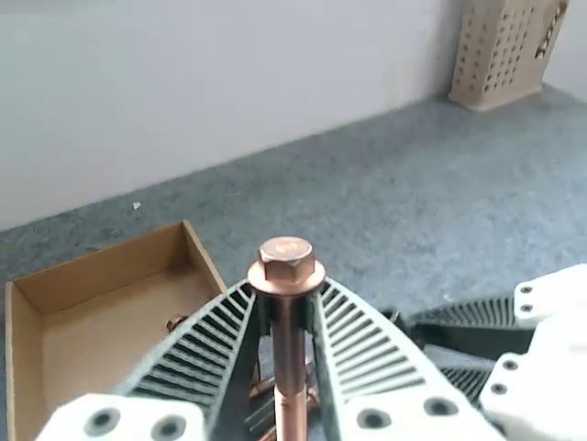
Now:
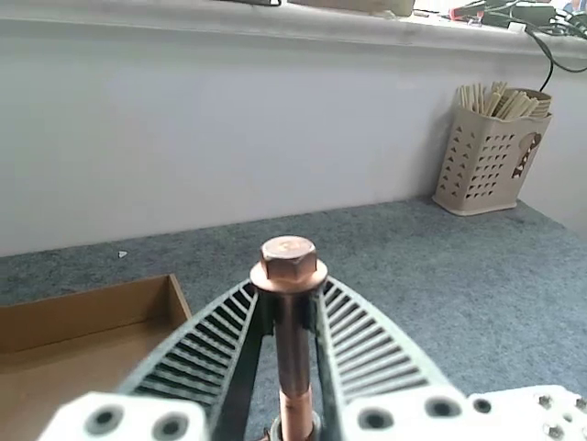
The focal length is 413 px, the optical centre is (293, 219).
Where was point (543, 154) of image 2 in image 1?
[568, 28]
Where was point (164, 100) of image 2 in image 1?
[142, 37]
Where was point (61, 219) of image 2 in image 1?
[69, 179]
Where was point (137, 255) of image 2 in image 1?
[151, 205]
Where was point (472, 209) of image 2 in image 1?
[492, 101]
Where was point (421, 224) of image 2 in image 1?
[438, 127]
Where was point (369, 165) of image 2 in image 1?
[375, 71]
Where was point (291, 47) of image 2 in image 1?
out of view
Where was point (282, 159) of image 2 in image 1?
[281, 80]
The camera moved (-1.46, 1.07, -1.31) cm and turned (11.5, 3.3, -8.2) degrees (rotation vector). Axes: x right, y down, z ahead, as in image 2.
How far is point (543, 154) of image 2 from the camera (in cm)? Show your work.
Same point in image 1: (568, 28)
Lens distortion: small
Corrected for the turn = (568, 28) rotated by (-11.5, -3.3, 8.2) degrees = (537, 160)
Shift in x = 537 − 543 = -6 px, too small to triangulate
Depth by eye ≈ 73.7 cm
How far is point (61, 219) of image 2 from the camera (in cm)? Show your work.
Same point in image 1: (69, 179)
Lens distortion: small
Corrected for the turn = (69, 179) rotated by (-11.5, -3.3, 8.2) degrees = (41, 228)
Shift in x = 41 − 61 = -20 px
Pixels from centre = 41 − 293 = -252 px
Depth = (focal length × move right − pixels from centre × move ahead) ÷ shift = (413 × (-1.46) − (-252) × (-1.31)) ÷ (-20) = (-602.98 − 330.12) ÷ (-20) = -933.1 ÷ (-20) = 46.7 cm
